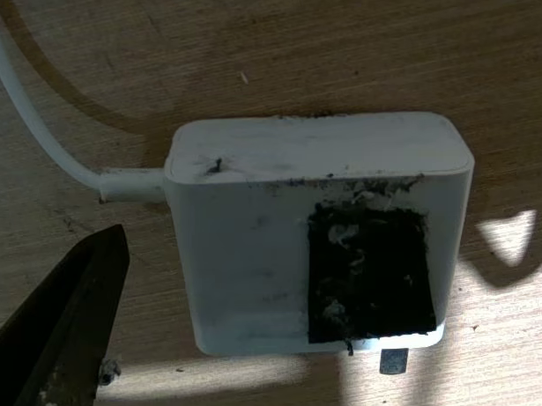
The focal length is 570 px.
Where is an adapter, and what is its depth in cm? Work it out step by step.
Pixel: (317, 232)
Opposite edges: (177, 239), (461, 229)
Apparent span = √((461 - 177)² + (239 - 229)²) = 284 px
Physical span ≈ 5.4 cm
Distance = focal length × physical span / apparent span = 570 × 5.4 / 284 = 10.8 cm
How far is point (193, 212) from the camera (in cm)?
10.5
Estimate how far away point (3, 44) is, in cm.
11.7
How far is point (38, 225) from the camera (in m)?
0.142
